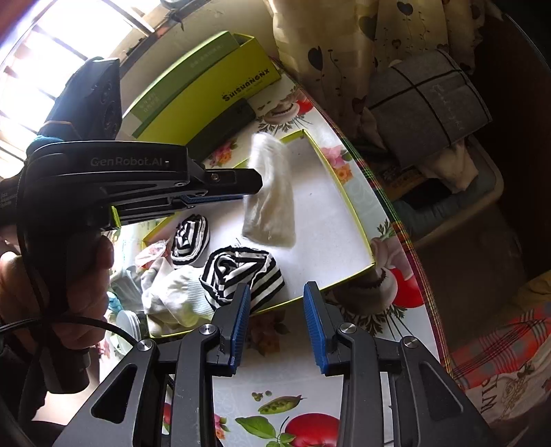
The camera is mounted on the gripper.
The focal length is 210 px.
Who is nearer to the camera, the grey cushion at [427, 107] or the tray floor at [327, 213]?
the tray floor
Farther one, pixel [248, 154] or the white sock at [176, 292]?
pixel [248, 154]
Camera distance of pixel [431, 128]?
around 12.7 inches
How far from pixel [248, 154] is the tray floor at [327, 213]?
around 5.8 inches
How far is pixel [190, 88] from where the picture was taken?
around 10.4 inches
what is distance of pixel [280, 414] to the camera
around 6.3 inches
Depth to pixel [178, 175], please.
around 3.6 inches
